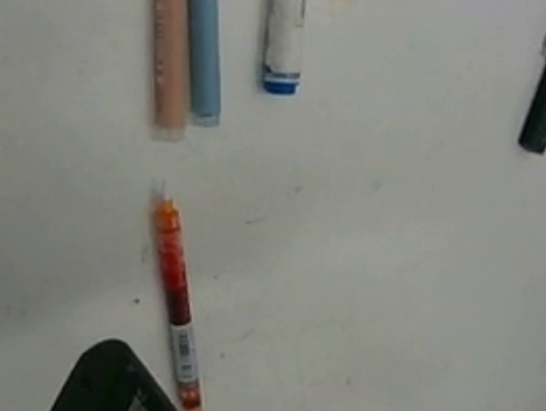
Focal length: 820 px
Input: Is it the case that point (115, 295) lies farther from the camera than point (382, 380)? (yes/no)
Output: no
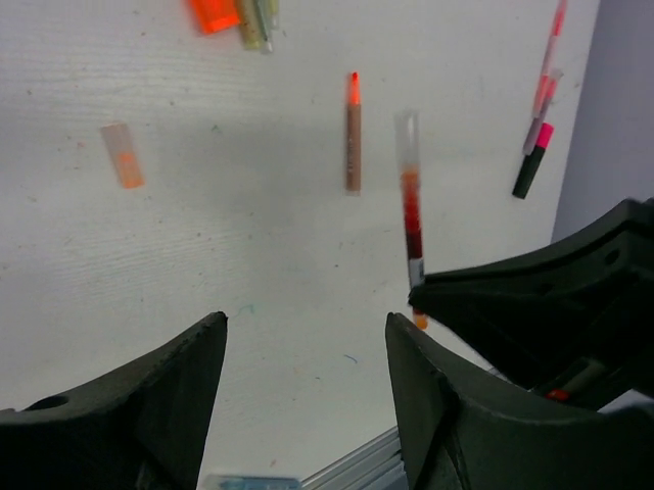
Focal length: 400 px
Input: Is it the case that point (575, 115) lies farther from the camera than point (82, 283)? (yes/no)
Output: yes
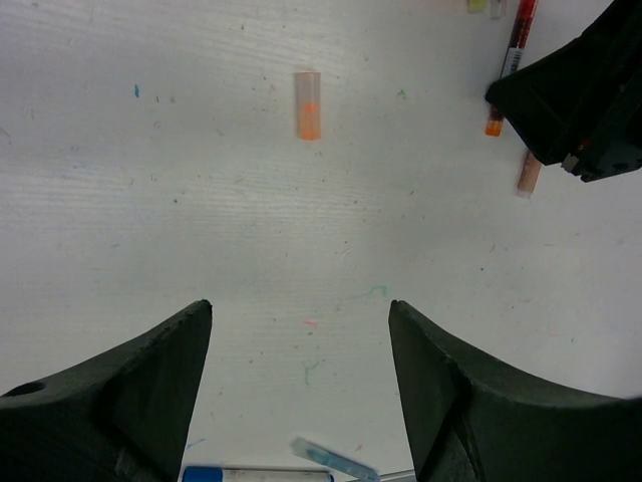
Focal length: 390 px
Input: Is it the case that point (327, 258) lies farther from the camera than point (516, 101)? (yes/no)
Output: yes
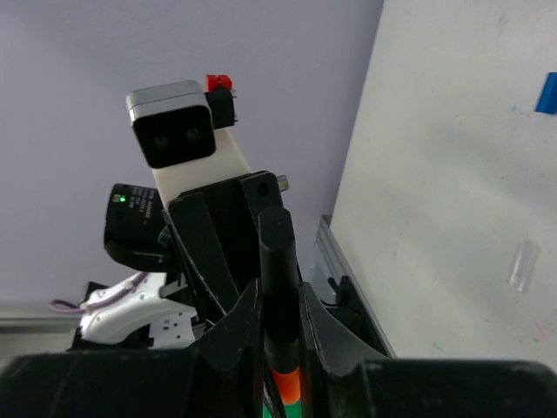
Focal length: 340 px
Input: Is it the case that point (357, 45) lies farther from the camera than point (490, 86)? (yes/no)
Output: yes
